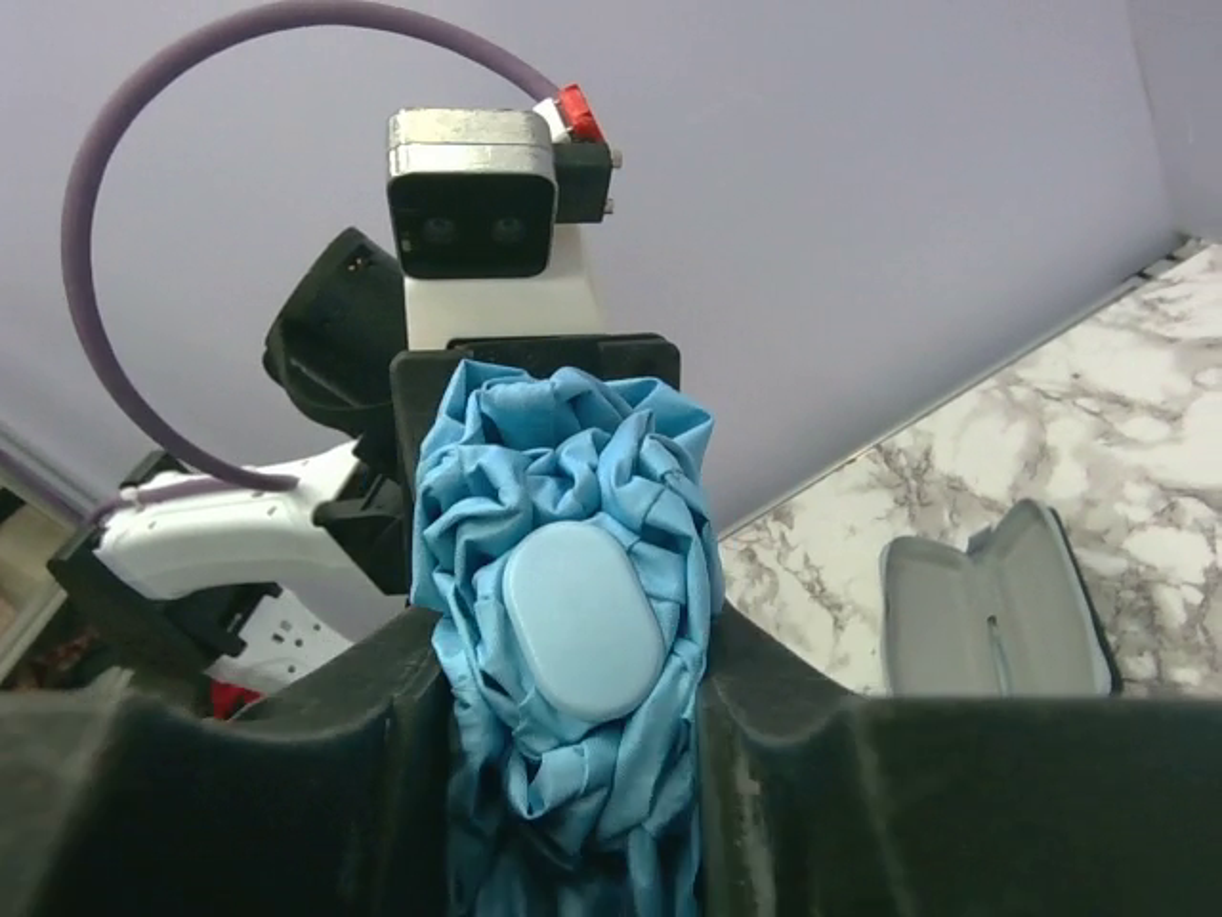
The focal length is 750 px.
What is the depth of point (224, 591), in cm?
48.2
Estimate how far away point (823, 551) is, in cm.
71.4
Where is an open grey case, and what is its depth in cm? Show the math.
Location: (993, 612)
Opposite edges: (883, 597), (1087, 597)
Size in pixels = 1087 - 883 = 204 px
Physical size ≈ 13.9 cm
Depth = focal length * physical size / size in pixels = 750 * 13.9 / 204 = 51.1 cm
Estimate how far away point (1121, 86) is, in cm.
67.6
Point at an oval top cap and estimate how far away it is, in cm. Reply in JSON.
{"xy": [583, 621], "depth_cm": 9.5}
